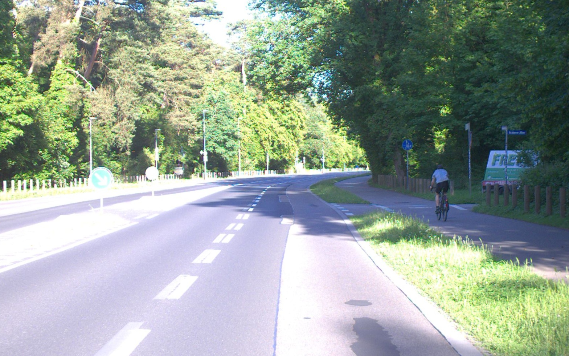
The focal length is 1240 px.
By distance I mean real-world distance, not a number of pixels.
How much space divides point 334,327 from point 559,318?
2.14m

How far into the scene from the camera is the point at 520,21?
57168mm

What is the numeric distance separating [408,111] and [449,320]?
6332 cm

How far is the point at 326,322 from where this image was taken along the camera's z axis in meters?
12.5

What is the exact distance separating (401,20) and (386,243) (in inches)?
1922

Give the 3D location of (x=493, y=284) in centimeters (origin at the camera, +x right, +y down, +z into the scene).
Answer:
(266, 136, 1587)

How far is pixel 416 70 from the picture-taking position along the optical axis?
208ft

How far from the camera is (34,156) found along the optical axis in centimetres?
7729

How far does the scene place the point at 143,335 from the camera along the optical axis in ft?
37.1

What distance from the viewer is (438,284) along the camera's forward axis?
53.6 ft

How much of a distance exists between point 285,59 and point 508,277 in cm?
6132

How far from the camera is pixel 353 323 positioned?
1270 cm

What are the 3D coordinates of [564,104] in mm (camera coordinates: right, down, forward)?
(7020, -1816, 31176)

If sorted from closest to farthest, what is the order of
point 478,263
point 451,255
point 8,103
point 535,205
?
point 478,263, point 451,255, point 535,205, point 8,103

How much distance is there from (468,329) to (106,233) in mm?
17206

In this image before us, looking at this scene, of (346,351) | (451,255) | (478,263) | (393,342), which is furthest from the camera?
(451,255)

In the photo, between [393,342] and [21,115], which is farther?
[21,115]

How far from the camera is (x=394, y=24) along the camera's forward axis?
7622cm

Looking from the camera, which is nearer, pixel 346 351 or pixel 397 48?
pixel 346 351

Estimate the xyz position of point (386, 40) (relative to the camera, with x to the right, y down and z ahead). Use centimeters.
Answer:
(606, -814, 7413)

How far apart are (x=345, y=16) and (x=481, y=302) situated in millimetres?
60100

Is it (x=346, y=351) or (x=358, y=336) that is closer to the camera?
(x=346, y=351)

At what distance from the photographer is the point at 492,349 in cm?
1081
